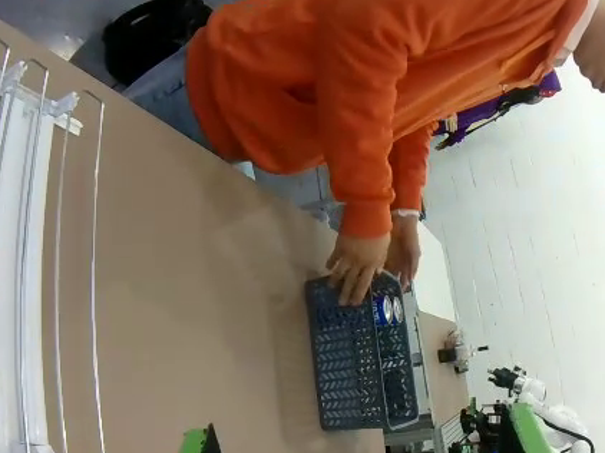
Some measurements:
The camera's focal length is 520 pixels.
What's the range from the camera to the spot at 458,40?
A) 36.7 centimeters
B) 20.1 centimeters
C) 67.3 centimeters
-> C) 67.3 centimeters
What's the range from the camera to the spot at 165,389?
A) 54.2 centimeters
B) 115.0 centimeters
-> A) 54.2 centimeters
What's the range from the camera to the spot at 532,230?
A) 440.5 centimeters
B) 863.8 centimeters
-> A) 440.5 centimeters
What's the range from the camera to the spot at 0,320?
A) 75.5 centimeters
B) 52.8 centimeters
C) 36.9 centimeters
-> C) 36.9 centimeters
